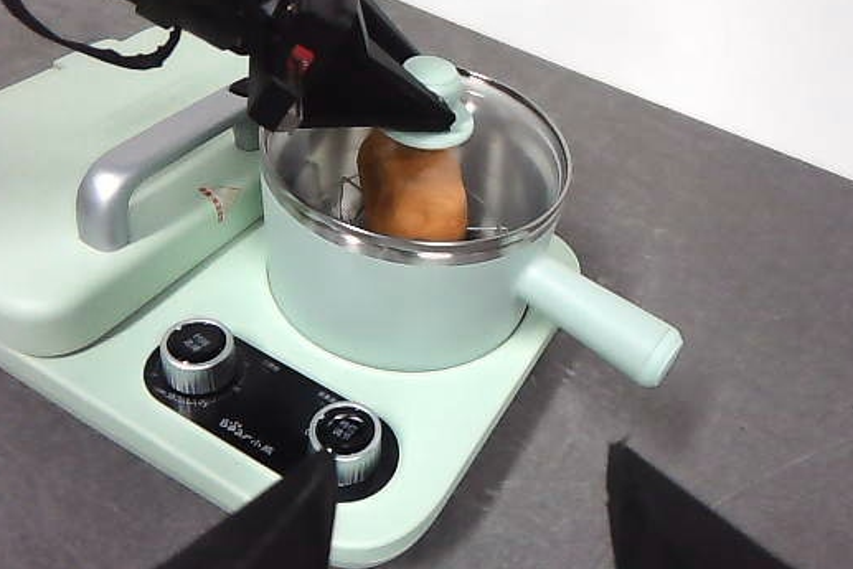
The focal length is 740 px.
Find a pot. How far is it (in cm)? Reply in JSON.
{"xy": [385, 302], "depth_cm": 35.6}
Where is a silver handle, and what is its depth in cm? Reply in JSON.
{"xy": [121, 170], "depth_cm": 35.5}
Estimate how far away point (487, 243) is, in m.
0.34
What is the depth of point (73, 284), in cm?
35.1
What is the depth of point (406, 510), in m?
0.33
